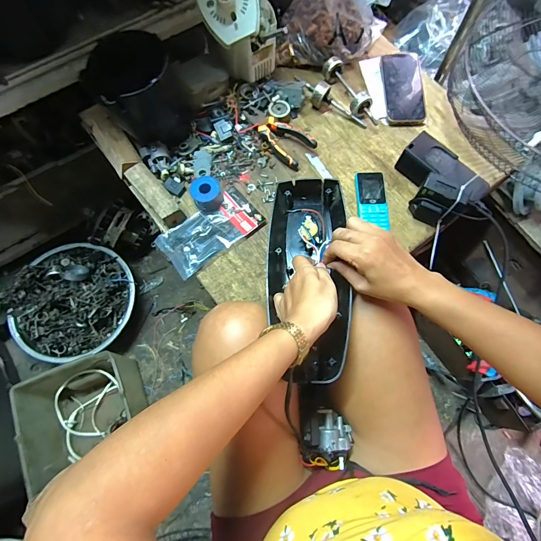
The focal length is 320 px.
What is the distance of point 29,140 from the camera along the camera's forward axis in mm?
721

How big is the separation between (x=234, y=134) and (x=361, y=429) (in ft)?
1.833

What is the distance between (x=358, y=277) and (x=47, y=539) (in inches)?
13.71

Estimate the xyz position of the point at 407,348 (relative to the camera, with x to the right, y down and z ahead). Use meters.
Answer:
(0.191, 0.108, 0.424)

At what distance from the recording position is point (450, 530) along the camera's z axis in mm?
242

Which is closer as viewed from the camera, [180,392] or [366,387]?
[180,392]

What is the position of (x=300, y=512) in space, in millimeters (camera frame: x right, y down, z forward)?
(35, 283, 350)

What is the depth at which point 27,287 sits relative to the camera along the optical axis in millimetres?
766

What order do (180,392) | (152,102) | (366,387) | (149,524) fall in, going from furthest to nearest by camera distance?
1. (152,102)
2. (366,387)
3. (180,392)
4. (149,524)

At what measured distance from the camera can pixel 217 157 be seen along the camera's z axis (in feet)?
2.064

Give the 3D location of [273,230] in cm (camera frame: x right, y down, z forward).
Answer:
(0.6, -5.8, 47.1)

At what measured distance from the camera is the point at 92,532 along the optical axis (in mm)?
177

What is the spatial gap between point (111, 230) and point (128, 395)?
0.409m

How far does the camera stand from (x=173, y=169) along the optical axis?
60.6cm

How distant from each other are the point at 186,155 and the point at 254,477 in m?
0.553

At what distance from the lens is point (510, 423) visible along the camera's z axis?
2.190ft

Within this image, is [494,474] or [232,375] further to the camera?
[494,474]

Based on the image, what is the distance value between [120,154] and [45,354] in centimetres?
51.4

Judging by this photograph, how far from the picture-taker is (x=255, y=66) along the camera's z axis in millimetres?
643

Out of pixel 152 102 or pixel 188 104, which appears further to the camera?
pixel 188 104

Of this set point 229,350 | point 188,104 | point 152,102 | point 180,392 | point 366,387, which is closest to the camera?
point 180,392

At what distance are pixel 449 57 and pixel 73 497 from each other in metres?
0.900

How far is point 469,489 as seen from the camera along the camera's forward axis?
68.9cm
